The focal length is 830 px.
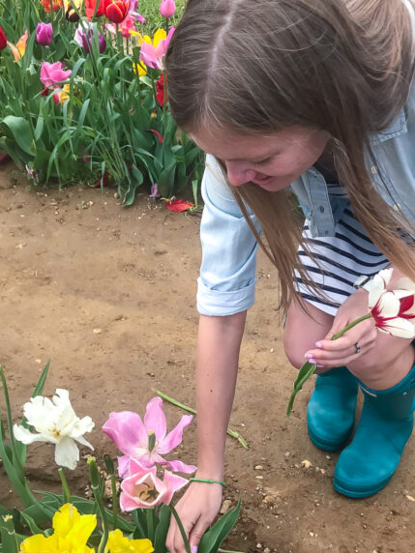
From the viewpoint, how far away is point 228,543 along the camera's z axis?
1730 millimetres

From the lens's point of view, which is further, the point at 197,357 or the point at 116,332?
the point at 116,332

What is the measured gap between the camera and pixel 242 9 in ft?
3.83

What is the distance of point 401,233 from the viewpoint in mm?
1653

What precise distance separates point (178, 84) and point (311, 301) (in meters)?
0.76

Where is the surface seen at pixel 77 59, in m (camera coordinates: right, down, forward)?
(-0.46, -0.78, 3.00)

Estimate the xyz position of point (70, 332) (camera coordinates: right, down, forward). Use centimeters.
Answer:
(-38, 15, 230)

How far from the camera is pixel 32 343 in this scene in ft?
7.36

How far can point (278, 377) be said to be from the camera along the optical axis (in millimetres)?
2192

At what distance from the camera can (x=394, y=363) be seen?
5.51 feet

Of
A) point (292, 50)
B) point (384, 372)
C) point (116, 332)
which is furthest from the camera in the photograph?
point (116, 332)

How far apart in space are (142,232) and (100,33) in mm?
768

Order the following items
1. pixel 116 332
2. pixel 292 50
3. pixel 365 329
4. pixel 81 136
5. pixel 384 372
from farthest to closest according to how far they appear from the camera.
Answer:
pixel 81 136, pixel 116 332, pixel 384 372, pixel 365 329, pixel 292 50

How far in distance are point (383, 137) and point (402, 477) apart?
2.91ft

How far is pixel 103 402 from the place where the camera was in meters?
2.07

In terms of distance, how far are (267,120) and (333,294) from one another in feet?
2.32

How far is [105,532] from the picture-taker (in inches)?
50.4

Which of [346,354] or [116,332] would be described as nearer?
[346,354]

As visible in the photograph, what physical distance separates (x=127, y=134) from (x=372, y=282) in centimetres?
168

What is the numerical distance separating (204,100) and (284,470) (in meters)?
1.04

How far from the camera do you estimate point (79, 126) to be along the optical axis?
2732mm

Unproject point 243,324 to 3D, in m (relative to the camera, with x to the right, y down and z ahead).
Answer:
(0.07, 0.09, 1.56)

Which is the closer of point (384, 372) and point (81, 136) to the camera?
point (384, 372)
